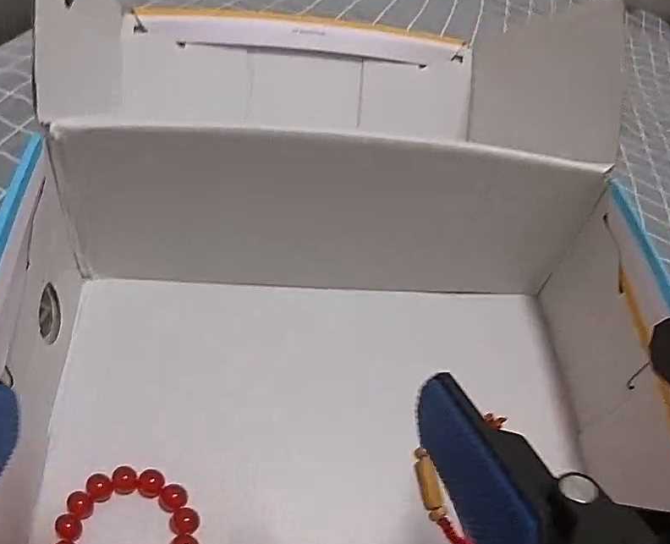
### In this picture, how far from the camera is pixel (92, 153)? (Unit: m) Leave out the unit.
0.239

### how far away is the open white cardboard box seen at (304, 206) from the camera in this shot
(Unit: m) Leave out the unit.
0.288

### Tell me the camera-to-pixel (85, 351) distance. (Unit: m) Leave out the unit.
0.279

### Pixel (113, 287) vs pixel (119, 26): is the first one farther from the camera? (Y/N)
N.

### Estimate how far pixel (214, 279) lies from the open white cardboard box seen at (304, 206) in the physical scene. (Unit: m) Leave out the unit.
0.083

